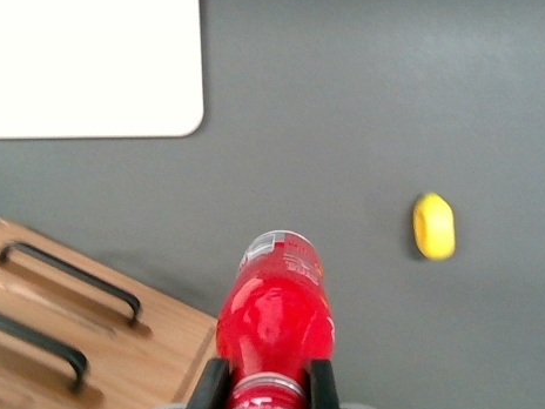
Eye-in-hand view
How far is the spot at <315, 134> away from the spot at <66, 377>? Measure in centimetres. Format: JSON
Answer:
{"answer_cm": 39.9}
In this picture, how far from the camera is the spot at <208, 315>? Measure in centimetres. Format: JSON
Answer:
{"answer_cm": 63.7}
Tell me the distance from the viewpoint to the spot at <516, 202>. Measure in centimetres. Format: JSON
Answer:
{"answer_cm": 60.3}
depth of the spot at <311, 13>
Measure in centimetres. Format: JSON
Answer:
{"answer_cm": 58.2}
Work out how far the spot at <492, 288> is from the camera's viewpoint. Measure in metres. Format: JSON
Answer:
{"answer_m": 0.620}
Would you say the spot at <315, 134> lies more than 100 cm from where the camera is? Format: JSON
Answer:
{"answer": false}
